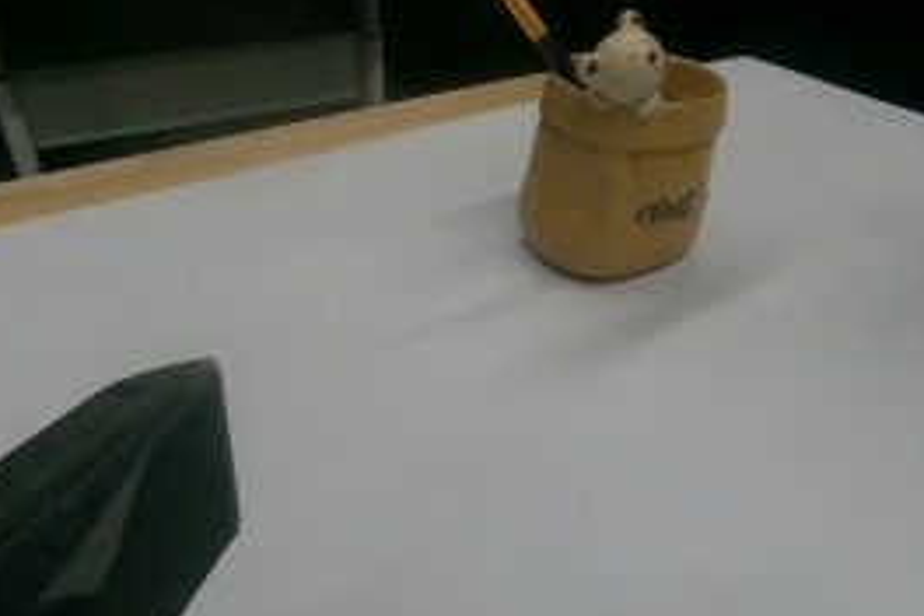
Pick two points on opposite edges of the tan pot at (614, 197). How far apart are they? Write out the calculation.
True span ≈ 7.5 cm
Opposite edges: (533, 147), (708, 183)
Apparent span = √((708 - 533)² + (183 - 147)²) = 179 px
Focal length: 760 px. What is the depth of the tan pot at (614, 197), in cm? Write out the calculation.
Depth = focal length × true span / apparent span = 760 × 7.5 / 179 = 31.8 cm
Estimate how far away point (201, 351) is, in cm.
27.5
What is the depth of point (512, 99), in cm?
57.4
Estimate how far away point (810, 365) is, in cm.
29.1
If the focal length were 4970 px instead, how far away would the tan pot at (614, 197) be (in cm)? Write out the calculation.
Depth = focal length × true span / apparent span = 4970 × 7.5 / 179 = 208.2 cm
